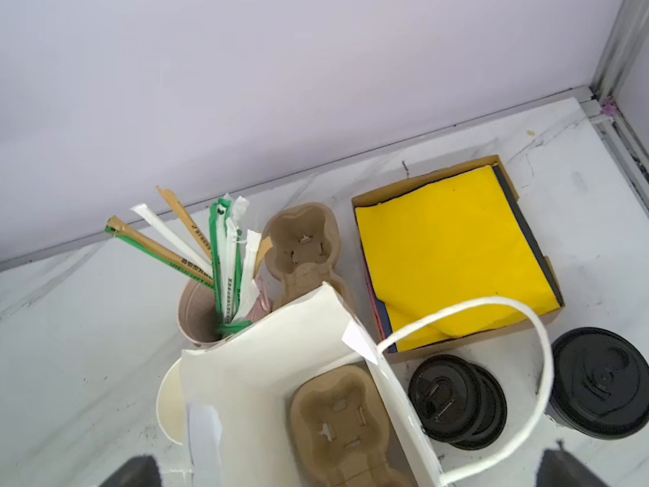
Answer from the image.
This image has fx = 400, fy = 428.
Which direction, left or right, in the image should the takeout coffee at (601, 381) be carried to place it onto the cardboard cup carrier at (360, 486)?
A) right B) left
B
Cutting the photo along a vertical line between the cardboard cup carrier at (360, 486) and the takeout coffee at (601, 381), which half, left or right, would the takeout coffee at (601, 381) end up in?
A) left B) right
B
